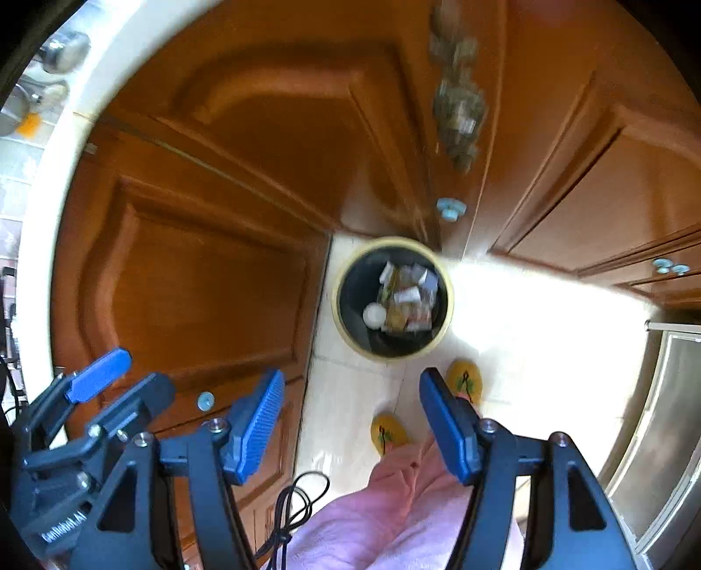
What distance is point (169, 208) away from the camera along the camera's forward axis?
0.916 feet

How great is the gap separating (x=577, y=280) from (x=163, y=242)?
0.88 metres

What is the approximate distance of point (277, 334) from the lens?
0.59m

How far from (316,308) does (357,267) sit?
24.1 cm

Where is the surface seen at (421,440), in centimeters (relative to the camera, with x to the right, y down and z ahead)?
(20.9, 41.2, 69.7)

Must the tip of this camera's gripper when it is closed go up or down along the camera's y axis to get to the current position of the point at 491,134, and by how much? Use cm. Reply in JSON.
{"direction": "up", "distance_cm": 14.9}

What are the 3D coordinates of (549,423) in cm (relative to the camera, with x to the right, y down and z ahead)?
(58.6, 36.0, 56.6)

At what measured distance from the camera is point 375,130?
0.612 ft

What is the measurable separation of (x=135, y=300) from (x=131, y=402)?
0.25 meters

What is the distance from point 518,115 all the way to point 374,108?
10.0 cm

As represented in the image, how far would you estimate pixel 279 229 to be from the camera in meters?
0.52

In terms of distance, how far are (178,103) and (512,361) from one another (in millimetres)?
824

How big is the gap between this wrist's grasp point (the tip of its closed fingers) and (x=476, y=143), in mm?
174

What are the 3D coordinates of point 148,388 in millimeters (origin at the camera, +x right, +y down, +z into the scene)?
(-91, 39, 91)

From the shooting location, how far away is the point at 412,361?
2.336 ft

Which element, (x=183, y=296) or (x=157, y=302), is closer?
(x=157, y=302)

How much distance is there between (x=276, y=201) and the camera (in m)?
0.47

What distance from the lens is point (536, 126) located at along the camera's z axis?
120 millimetres

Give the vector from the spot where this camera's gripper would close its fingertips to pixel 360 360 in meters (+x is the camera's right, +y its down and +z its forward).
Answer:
(0.028, 0.136, 0.633)

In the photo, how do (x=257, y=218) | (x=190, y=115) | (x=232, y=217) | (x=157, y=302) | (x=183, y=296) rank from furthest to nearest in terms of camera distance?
(x=257, y=218) → (x=232, y=217) → (x=183, y=296) → (x=157, y=302) → (x=190, y=115)

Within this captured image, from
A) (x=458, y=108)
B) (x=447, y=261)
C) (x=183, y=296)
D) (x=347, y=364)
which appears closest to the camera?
(x=458, y=108)

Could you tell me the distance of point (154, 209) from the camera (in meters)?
0.26

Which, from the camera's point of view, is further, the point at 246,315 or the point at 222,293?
the point at 246,315

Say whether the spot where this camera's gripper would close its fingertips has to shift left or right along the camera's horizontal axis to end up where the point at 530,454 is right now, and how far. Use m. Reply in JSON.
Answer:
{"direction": "right", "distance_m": 0.060}

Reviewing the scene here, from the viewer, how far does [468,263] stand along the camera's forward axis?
0.66 metres

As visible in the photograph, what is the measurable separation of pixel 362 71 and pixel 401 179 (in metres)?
0.17

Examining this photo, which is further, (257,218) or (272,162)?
(257,218)
